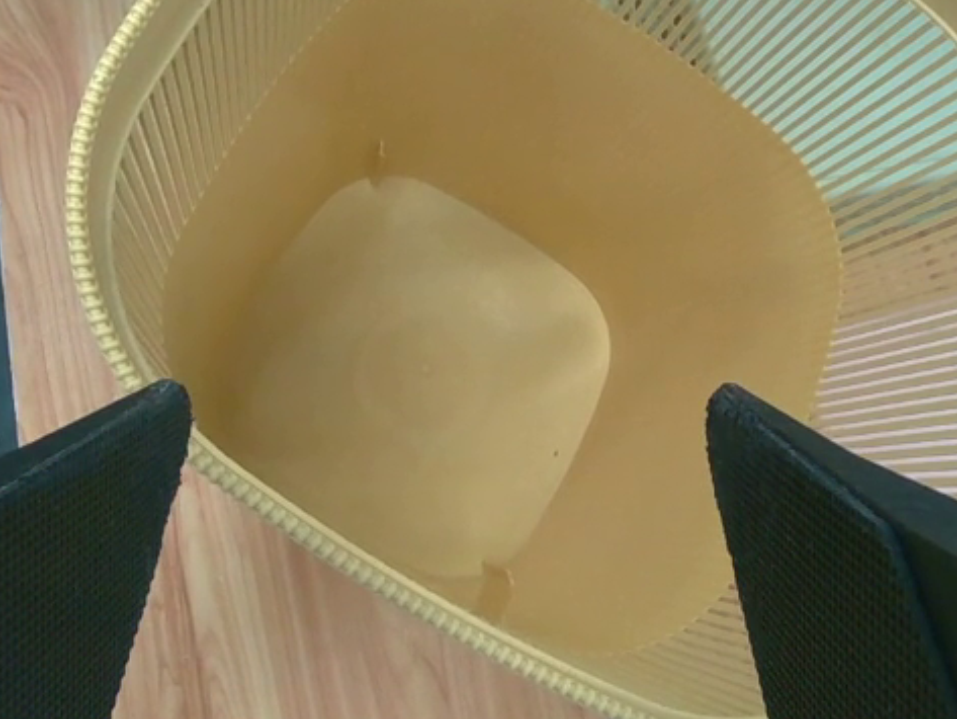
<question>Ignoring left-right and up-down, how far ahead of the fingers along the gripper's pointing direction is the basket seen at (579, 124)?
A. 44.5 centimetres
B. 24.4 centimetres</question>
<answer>B</answer>
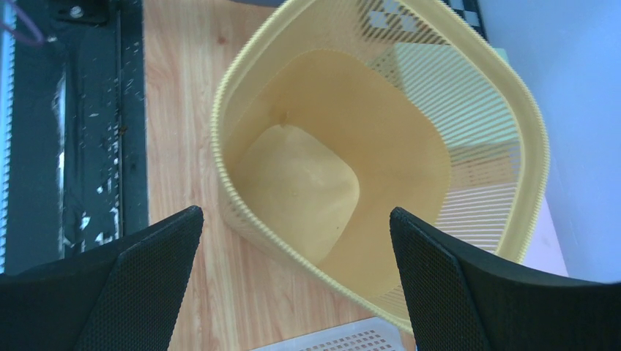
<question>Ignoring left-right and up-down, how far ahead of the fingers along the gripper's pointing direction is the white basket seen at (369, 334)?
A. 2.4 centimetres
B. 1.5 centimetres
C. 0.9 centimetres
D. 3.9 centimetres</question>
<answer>D</answer>
